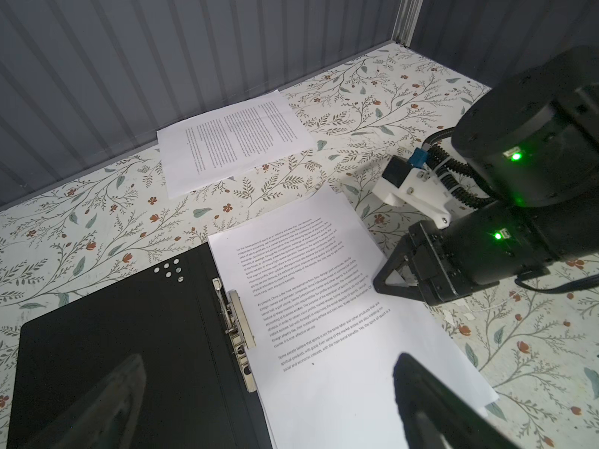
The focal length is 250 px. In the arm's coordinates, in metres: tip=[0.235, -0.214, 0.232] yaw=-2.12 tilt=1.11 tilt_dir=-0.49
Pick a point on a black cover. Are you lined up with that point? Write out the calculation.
Black cover: pixel (151, 315)
Going straight down, the gripper lands at: (288, 405)
Offset right in the image ≈ -0.177 m
Offset up in the image ≈ 0.097 m
Image right, in the arm's axes = (cos(yaw), sin(yaw)) = (cos(-2.12), sin(-2.12)) = (-0.522, -0.853)
Image up, in the arm's axes = (-sin(yaw), cos(yaw)) = (0.853, -0.522)
Move = offset right × image right + offset up × image up = -0.177 × (-0.522, -0.853) + 0.097 × (0.853, -0.522) = (0.175, 0.100) m
Goal = tip + move = (0.235, -0.214) + (0.175, 0.100) = (0.410, -0.114) m
Distance to move = √(0.175² + 0.100²) = 0.202 m
Lined up (within 0.02 m)? 0.202 ≥ 0.02, so no
